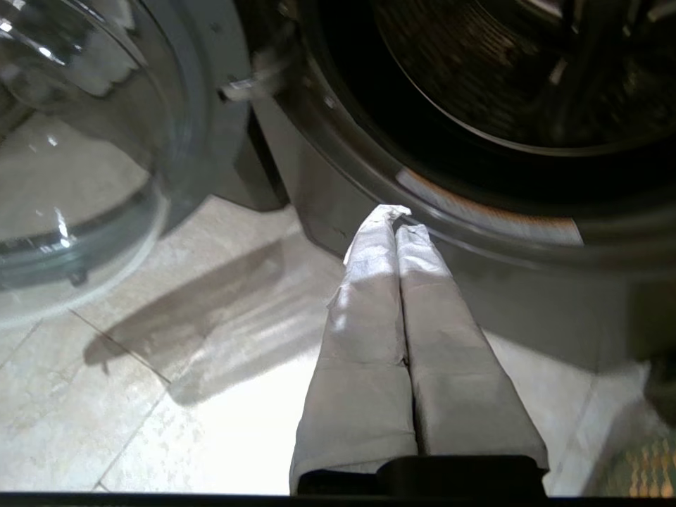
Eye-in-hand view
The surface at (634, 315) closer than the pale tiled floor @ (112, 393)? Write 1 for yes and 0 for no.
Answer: 1
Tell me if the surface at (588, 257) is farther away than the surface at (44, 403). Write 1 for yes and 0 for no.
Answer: 0
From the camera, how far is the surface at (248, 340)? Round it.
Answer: Its depth is about 90 cm.
